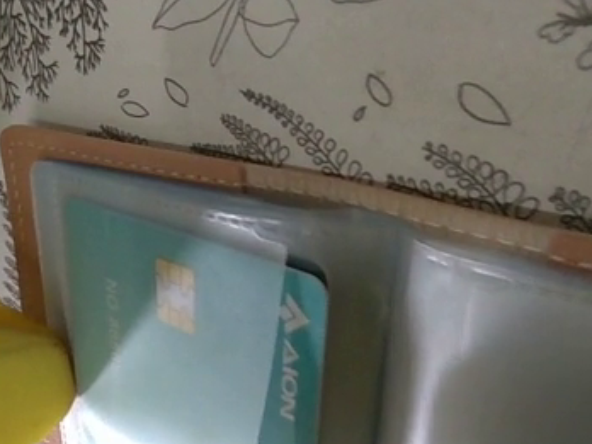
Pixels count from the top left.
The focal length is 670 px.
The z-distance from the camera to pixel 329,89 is 91 millimetres.
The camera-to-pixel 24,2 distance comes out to 120 millimetres.
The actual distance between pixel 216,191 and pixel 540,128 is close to 46 millimetres.
